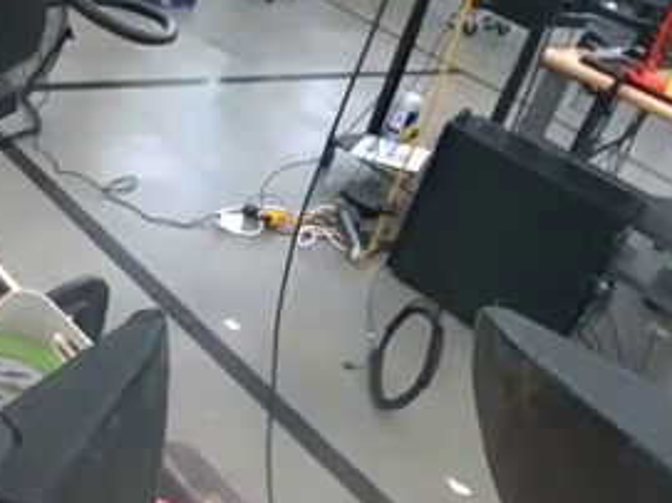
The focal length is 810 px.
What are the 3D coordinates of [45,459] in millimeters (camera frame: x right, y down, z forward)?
(-23, 17, 63)

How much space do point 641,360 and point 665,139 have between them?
1697 millimetres

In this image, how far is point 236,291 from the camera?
7.824ft

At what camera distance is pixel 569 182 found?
2.445 m

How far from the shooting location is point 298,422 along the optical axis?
1.993 metres

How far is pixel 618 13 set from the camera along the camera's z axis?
2.970 m

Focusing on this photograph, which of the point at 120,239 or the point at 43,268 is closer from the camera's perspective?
the point at 43,268

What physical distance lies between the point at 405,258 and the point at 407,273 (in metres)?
0.051

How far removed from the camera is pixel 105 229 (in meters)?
2.429

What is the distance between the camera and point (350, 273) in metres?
2.685

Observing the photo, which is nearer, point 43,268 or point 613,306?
point 43,268

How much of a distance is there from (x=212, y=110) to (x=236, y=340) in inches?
63.31

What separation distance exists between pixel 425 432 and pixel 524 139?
1.029 meters

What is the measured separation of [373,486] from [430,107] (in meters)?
2.005

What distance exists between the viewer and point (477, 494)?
2.012m

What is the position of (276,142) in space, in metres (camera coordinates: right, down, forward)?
(-0.264, -0.472, 3.443)

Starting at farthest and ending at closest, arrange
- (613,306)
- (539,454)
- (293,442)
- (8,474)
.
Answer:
1. (613,306)
2. (293,442)
3. (539,454)
4. (8,474)

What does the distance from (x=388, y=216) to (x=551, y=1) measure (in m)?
0.908

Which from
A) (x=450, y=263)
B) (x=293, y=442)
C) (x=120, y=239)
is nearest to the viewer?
(x=293, y=442)

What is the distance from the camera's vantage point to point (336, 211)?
301.6 cm

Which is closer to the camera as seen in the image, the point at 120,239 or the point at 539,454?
the point at 539,454

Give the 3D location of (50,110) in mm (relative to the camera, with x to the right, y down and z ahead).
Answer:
(-1100, -544, 2977)

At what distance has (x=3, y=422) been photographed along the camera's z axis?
2.69 inches
